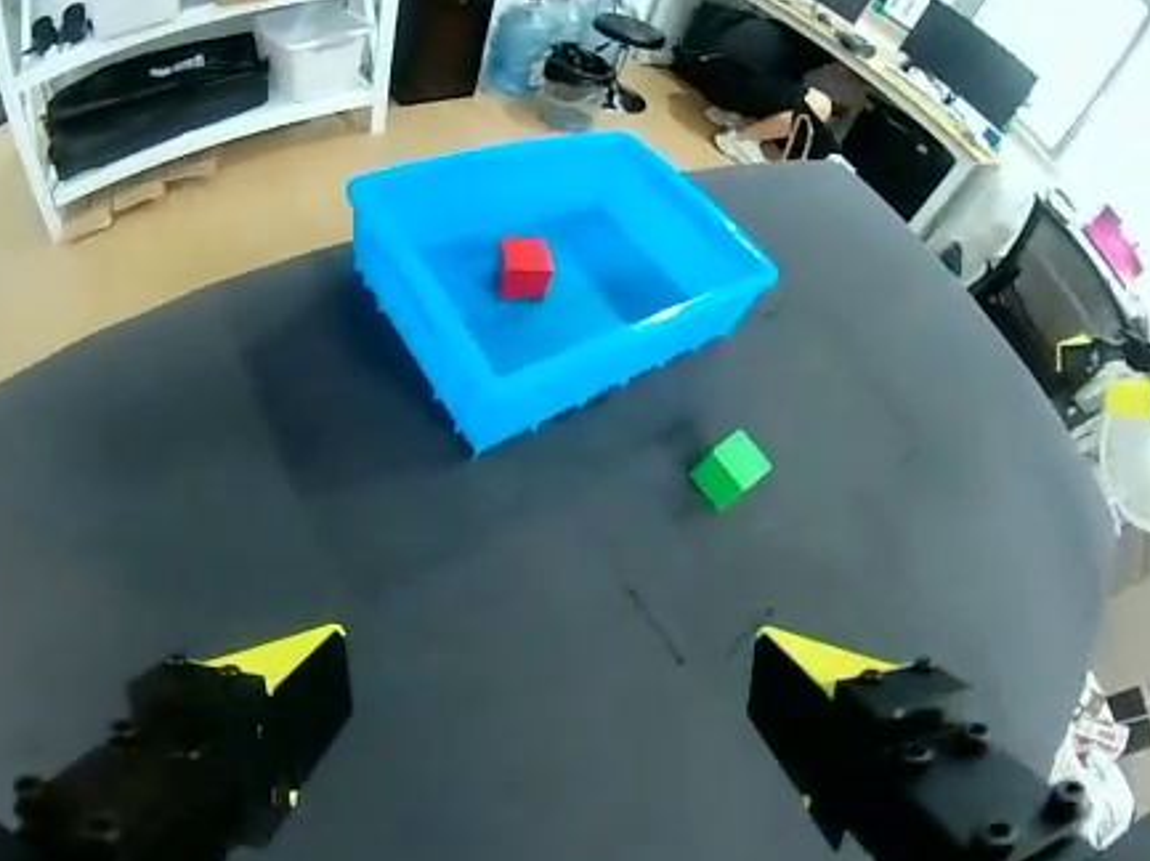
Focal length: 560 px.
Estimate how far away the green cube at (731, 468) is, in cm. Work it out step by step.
Actual size ≈ 4.2 cm
Edges: (702, 493), (757, 447)
Size in the image = sqrt((757 - 702)^2 + (493 - 447)^2) = 72 px
Distance = focal length * actual size / size in the image = 560 * 4.2 / 72 = 32.7 cm
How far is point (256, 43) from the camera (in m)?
1.253
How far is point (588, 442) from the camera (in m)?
0.317
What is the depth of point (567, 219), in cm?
41.0
